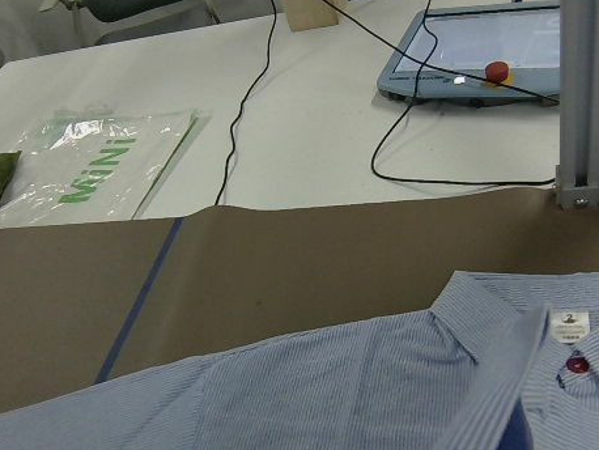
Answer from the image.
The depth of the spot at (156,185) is 890mm.
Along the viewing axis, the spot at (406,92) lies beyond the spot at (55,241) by 155mm.
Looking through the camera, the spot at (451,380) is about 405mm away.
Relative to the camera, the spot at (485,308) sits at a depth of 429mm.
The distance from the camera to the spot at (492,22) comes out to 887mm.
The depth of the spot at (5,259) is 671mm.
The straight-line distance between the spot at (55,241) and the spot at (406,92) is 480mm.
